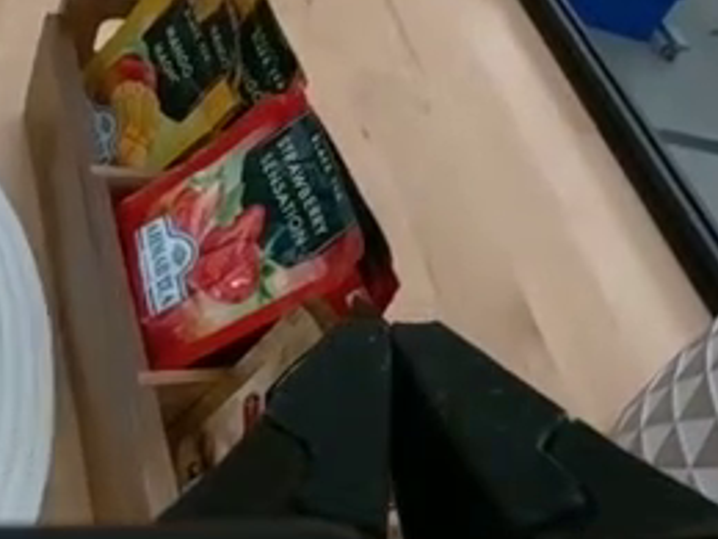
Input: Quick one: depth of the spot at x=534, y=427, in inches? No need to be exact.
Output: roughly 3 in
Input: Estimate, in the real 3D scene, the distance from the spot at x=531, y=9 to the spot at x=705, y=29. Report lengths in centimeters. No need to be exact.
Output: roughly 267 cm
